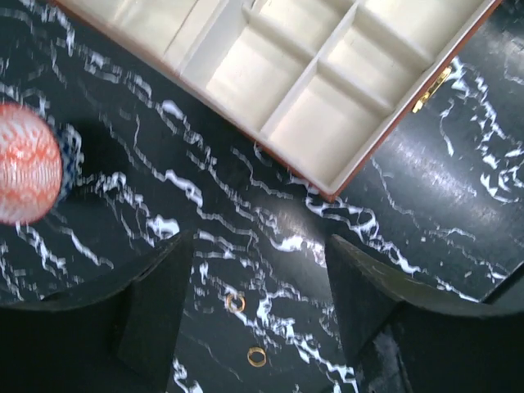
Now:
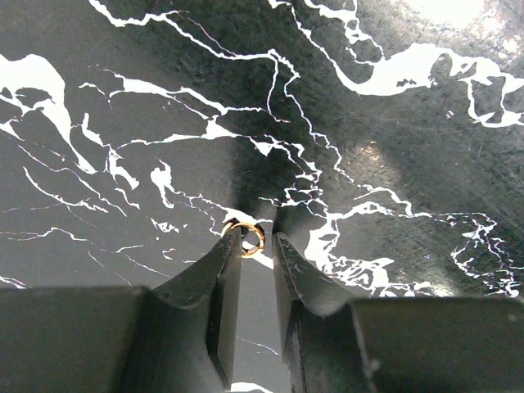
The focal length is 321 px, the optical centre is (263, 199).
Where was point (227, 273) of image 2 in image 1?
on the gripper
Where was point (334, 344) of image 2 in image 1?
on the gripper
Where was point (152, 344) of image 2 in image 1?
on the gripper
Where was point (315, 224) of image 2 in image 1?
[262, 298]
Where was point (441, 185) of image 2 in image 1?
[310, 287]
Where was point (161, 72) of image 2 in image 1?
[213, 232]
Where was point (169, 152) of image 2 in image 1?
[209, 260]
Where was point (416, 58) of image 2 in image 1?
[295, 240]
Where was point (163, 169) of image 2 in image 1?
[205, 266]
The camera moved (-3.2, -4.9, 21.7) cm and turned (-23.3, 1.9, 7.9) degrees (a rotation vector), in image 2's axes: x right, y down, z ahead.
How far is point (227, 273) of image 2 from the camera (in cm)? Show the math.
Same point in image 1: it moves with the camera, so can't triangulate
Estimated depth ≈ 9.4 cm
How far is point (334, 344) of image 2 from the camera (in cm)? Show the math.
Same point in image 1: it moves with the camera, so can't triangulate
Estimated depth ≈ 4.9 cm
